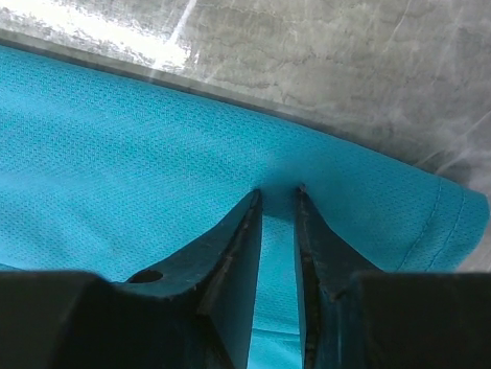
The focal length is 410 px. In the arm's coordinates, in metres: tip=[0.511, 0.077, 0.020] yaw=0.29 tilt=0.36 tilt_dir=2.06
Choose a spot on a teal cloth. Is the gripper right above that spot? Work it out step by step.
Teal cloth: pixel (85, 168)
Spot straight below the gripper: (276, 201)
Gap right in the image ≈ -0.067 m
Gap up in the image ≈ 0.014 m
Image right, in the arm's axes = (cos(yaw), sin(yaw)) = (cos(0.29), sin(0.29)) = (0.958, 0.286)
Image up, in the arm's axes = (-sin(yaw), cos(yaw)) = (-0.286, 0.958)
Move = gap right × image right + gap up × image up = -0.067 × (0.958, 0.286) + 0.014 × (-0.286, 0.958) = (-0.068, -0.006) m
New position = tip + move = (0.511, 0.077) + (-0.068, -0.006) = (0.443, 0.071) m
Length of the move = √((-0.068)² + (-0.006)²) = 0.068 m
Lined up (within 0.02 m)? 0.068 ≥ 0.02, so no
